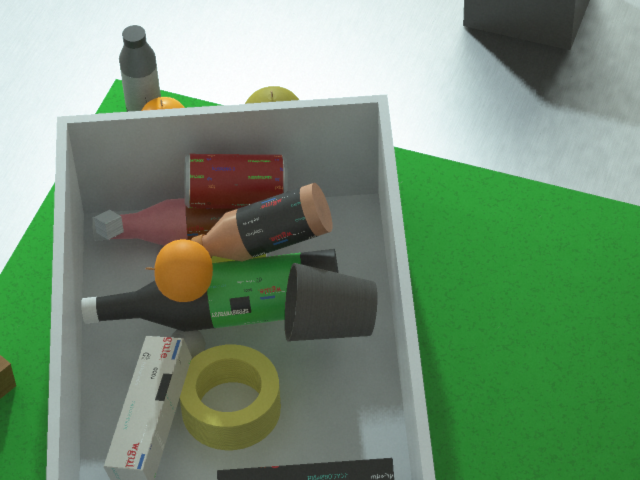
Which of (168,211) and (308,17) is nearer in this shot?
(168,211)

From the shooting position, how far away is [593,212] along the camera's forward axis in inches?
95.34

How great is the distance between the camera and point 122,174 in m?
2.39

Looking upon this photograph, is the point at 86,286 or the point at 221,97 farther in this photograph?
the point at 221,97

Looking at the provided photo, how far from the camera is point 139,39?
2.44 metres

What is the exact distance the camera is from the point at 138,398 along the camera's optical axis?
2.15 m

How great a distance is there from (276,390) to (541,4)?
59.48 inches

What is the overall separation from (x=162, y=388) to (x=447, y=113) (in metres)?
1.44

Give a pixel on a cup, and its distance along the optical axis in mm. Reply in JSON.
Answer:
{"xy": [328, 305], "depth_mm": 2133}

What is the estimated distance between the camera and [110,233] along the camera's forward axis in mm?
2340

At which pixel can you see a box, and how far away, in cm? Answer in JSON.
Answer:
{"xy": [148, 409], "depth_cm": 214.3}

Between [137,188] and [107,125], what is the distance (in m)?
0.12

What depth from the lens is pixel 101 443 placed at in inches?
87.17

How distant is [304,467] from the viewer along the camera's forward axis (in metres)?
2.08

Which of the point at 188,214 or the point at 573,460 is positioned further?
the point at 188,214

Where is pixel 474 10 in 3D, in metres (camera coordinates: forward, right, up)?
(3.575, 0.287, 0.427)

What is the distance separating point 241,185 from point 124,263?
0.637 ft

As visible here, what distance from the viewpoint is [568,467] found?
2.18m

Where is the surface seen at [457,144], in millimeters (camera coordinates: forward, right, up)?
(3428, 245, 170)
